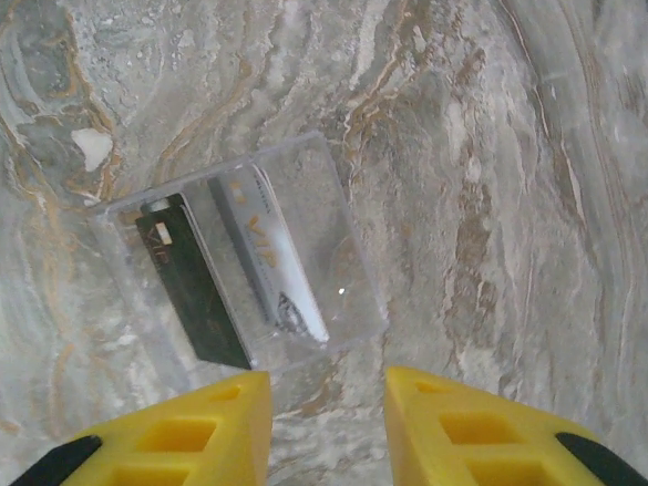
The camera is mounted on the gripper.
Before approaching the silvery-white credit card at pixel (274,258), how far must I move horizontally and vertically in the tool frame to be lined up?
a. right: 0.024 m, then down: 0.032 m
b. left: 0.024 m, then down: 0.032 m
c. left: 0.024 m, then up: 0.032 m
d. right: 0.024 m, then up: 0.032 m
b

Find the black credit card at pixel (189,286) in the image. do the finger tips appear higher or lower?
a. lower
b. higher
a

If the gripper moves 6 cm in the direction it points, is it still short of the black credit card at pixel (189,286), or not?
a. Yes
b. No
a

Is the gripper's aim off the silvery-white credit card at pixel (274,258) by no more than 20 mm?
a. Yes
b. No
b

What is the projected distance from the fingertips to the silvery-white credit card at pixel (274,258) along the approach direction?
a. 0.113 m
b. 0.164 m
a

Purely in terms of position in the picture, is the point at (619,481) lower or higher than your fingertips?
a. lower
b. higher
a

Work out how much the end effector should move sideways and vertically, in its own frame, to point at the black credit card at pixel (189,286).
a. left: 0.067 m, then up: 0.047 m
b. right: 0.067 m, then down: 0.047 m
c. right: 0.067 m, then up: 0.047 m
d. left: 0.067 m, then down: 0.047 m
d

